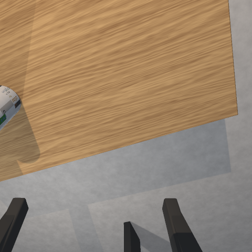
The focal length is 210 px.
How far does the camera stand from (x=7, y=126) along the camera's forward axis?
49.0 cm

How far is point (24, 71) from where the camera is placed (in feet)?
1.38

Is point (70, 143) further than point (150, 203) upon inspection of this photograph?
No

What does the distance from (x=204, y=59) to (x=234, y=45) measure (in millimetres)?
708

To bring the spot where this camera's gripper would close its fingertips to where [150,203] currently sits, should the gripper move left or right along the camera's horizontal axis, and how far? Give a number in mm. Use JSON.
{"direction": "right", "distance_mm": 199}

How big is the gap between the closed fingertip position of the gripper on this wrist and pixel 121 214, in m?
1.64

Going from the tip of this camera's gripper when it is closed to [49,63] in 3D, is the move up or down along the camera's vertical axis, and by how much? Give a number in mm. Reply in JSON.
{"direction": "up", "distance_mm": 177}

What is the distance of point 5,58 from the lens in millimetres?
406

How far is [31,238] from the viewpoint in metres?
1.80

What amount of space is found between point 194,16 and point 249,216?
5.757 feet

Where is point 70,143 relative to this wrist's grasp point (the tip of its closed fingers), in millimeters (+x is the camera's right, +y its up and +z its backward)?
(-126, 1, -396)

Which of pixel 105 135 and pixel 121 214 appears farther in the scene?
pixel 121 214

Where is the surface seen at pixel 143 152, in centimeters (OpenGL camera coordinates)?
(11.1, -16.4, -130.6)

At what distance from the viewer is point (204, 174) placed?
1415 millimetres

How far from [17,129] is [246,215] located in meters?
1.78

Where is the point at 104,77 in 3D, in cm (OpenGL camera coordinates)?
(-4.6, 10.3, -43.2)

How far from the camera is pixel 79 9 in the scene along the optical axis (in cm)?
36.6

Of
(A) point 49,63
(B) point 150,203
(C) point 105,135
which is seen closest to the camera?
(A) point 49,63

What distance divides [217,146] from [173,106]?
0.95 m

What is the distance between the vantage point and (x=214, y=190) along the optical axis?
149.3cm

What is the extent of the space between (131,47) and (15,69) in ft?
0.80

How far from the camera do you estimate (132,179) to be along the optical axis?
142.9 cm

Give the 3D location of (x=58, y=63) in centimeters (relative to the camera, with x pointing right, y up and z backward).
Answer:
(-14.0, 12.9, -41.4)

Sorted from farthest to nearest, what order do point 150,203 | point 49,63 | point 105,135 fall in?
point 150,203 > point 105,135 > point 49,63

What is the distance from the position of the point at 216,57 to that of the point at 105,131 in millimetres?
286

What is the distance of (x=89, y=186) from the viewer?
1.46 meters
